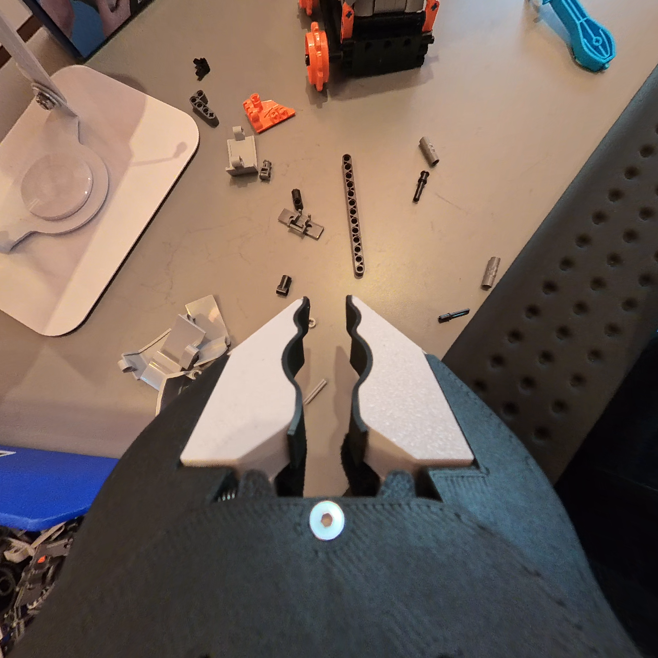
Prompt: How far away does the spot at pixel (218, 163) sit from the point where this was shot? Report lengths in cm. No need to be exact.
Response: 23 centimeters.

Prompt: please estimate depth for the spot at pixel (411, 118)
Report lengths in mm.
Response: 231 millimeters.

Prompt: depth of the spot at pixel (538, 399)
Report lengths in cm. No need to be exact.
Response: 18 centimeters.

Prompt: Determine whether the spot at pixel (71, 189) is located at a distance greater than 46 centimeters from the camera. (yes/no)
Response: No.

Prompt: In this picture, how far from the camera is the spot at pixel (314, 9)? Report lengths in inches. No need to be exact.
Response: 10 inches.

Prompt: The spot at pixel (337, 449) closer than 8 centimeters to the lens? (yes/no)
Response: No.

